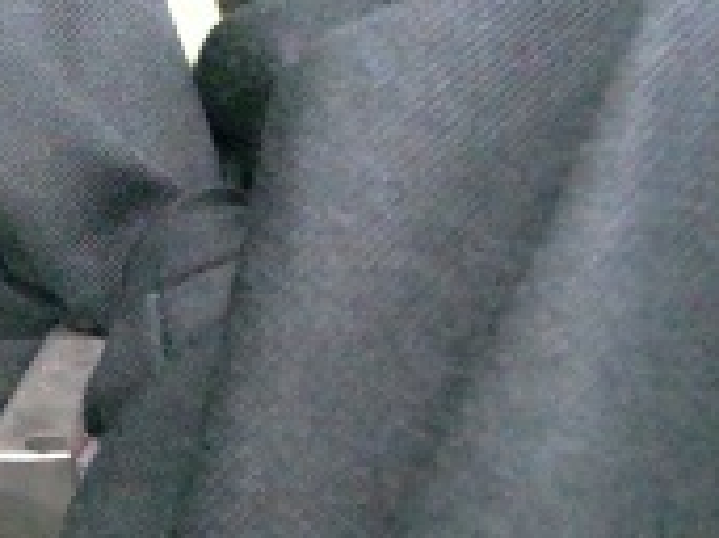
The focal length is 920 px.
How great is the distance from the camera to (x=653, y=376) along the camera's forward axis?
0.227 feet

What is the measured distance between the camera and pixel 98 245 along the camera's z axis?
105 millimetres

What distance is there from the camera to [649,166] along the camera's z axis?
72mm

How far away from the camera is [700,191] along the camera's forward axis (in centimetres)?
7.3

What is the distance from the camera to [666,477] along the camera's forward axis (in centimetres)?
6.7

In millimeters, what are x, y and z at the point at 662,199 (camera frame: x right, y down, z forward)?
(22, -5, 72)

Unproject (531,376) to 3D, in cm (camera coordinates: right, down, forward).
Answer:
(1.2, 0.8, 6.7)

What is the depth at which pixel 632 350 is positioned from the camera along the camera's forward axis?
69 millimetres

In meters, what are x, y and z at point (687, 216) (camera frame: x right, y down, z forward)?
(0.024, -0.004, 0.072)

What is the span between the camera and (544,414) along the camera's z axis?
67 millimetres

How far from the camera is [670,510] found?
66 millimetres

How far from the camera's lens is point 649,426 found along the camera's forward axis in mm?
68
